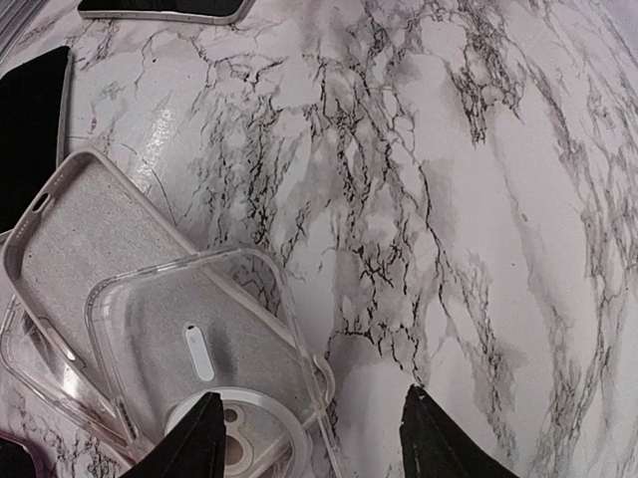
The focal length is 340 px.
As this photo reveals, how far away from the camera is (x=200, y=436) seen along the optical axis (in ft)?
0.22

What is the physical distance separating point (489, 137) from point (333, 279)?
0.468ft

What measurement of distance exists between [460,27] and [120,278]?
0.30 meters

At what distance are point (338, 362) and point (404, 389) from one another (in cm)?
3.6

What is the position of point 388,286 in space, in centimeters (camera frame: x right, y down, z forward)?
(3.8, 2.5, 16.7)

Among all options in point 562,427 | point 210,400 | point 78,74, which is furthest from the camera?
point 78,74

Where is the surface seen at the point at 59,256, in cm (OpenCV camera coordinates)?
(-11.3, 0.9, 12.5)

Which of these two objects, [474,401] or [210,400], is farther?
[474,401]

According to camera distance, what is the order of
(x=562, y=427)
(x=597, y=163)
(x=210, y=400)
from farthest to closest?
(x=597, y=163)
(x=562, y=427)
(x=210, y=400)

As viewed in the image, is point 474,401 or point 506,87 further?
point 506,87

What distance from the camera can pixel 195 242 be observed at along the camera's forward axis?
16.3 cm

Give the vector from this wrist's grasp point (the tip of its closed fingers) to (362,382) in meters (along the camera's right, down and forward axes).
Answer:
(0.023, 0.018, 0.059)

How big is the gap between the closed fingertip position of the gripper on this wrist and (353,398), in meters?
0.07

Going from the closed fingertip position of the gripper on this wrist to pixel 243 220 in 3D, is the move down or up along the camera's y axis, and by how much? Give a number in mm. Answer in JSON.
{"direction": "up", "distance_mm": 60}

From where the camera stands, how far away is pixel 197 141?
17.8cm

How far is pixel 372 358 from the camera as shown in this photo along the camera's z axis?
0.513 feet

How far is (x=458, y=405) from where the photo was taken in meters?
0.15

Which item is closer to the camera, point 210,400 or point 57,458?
point 210,400

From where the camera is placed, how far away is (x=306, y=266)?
0.17 meters

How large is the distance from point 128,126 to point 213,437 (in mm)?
176

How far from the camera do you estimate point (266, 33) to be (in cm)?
20.6

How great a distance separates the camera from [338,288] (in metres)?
0.16

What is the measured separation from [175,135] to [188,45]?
76mm

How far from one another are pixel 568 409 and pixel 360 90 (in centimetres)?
24.5

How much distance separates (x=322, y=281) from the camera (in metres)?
0.17

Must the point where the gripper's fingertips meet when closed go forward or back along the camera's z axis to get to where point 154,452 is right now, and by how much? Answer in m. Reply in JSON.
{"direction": "back", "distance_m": 0.037}

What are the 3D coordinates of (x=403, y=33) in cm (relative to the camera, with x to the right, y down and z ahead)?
(6.9, -15.2, 22.0)
